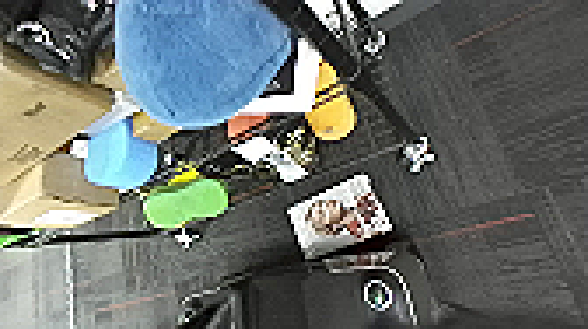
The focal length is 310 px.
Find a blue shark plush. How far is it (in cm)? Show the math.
Pixel: (204, 47)
Edges: (120, 64), (281, 64)
Size in the image = 281 − 120 = 161 px
Actual size ≈ 13.6 cm
Distance = focal length × actual size / size in the image = 310 × 13.6 / 161 = 26.2 cm
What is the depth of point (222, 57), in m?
0.25
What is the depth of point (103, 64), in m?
0.41
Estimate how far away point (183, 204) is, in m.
0.86
